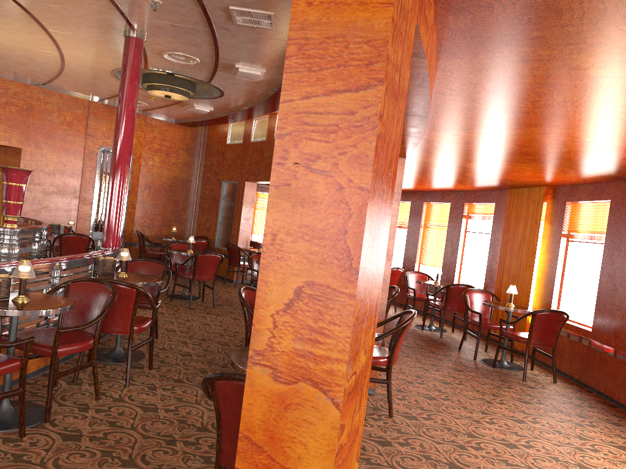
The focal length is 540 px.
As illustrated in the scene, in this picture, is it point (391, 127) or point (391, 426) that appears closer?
point (391, 127)

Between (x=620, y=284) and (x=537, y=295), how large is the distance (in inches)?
61.7

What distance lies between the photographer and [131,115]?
5.88m

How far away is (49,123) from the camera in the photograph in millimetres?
9668

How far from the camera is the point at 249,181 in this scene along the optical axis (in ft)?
35.2

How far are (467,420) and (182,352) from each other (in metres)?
2.69

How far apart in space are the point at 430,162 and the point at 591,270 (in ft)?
7.26

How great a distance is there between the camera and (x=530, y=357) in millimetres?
7028

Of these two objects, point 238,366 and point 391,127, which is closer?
point 391,127

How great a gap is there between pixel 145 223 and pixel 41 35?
17.8ft

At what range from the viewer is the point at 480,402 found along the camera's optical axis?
4843mm

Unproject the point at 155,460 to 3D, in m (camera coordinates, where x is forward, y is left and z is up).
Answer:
(2.99, 0.87, -1.21)

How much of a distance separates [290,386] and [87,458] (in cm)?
207

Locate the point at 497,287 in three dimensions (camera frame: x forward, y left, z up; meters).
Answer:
(7.91, -2.69, -0.67)

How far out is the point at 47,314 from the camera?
3.13m

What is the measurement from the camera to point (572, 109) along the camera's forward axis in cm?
313

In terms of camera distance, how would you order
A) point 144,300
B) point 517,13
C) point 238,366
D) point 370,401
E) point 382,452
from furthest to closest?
point 144,300 > point 370,401 > point 382,452 > point 238,366 > point 517,13

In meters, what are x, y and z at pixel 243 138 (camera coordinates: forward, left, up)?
(11.17, 1.44, 2.14)

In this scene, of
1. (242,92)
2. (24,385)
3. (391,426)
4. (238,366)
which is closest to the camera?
(238,366)

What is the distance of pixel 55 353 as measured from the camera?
3.30 m

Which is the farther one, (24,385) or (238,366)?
(24,385)

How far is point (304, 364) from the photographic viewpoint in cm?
137

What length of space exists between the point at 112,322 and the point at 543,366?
5.19 meters
